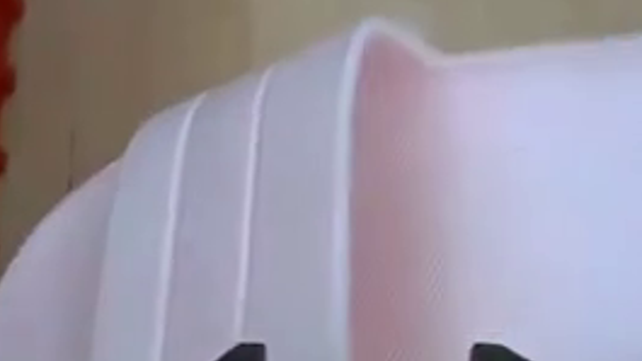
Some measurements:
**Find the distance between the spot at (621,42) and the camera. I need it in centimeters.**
around 20.0 centimeters

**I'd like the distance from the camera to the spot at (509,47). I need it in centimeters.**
around 22.7 centimeters

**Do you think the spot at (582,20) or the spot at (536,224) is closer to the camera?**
the spot at (536,224)

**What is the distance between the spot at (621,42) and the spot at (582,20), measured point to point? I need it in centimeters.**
around 2.5 centimeters

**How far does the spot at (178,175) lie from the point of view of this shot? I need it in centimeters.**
around 18.7 centimeters

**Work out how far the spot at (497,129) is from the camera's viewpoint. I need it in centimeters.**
around 19.6 centimeters

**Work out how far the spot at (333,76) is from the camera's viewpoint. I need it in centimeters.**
around 17.7 centimeters

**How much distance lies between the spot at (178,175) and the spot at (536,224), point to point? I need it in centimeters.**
around 8.5 centimeters

